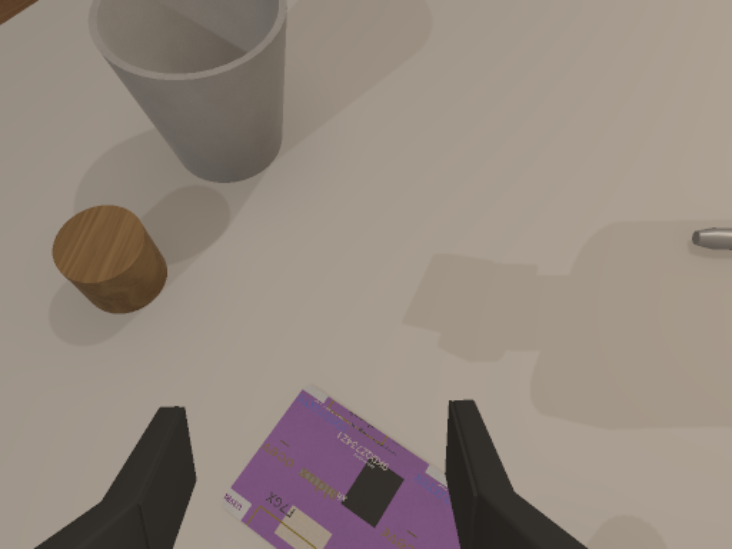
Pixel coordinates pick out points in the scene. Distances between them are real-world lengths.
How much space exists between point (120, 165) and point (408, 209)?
0.140m

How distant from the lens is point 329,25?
1.051ft

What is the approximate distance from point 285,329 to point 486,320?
3.32 inches

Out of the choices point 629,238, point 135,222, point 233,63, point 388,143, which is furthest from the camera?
point 388,143

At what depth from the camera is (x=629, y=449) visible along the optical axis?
0.218 meters

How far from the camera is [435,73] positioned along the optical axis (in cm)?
30.4

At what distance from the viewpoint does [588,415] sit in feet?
0.733

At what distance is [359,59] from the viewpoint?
309 mm

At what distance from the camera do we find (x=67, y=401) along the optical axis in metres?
0.224

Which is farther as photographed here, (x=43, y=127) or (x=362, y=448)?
(x=43, y=127)

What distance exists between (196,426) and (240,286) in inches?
2.39

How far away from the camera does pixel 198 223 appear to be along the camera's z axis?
0.261m

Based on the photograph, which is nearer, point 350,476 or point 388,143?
point 350,476

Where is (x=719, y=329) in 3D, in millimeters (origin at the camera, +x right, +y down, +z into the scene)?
(148, 23, 240)

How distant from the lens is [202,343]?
0.235 meters

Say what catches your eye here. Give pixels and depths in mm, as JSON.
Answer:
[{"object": "cup", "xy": [206, 106], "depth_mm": 215}, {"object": "cylinder", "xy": [110, 259], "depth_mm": 219}, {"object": "card", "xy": [340, 485], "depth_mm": 210}]

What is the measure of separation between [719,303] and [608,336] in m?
0.053

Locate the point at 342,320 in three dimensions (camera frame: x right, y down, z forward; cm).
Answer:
(-1.0, 1.9, 24.0)
